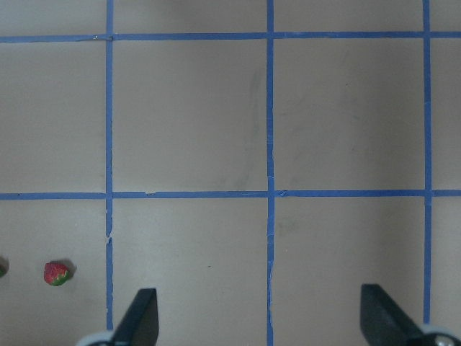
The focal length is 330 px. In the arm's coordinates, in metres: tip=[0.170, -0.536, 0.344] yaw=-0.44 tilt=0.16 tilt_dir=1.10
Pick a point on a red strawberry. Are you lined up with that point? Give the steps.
Red strawberry: at (56, 274)
Going straight down, the gripper lands at: (241, 224)
Offset right in the image: about -0.269 m
Offset up in the image: about -0.064 m
Image right, in the arm's axes = (cos(yaw), sin(yaw)) = (cos(-0.44), sin(-0.44)) = (0.905, -0.426)
Image up, in the arm's axes = (-sin(yaw), cos(yaw)) = (0.426, 0.905)
Move = offset right * image right + offset up * image up = -0.269 * (0.905, -0.426) + (-0.064) * (0.426, 0.905) = (-0.271, 0.057) m
Goal = tip + move = (0.170, -0.536) + (-0.271, 0.057) = (-0.101, -0.479) m
Distance to move = sqrt((-0.271)^2 + 0.057^2) = 0.277 m
Lined up (within 0.02 m)? 0.277 >= 0.02, so no
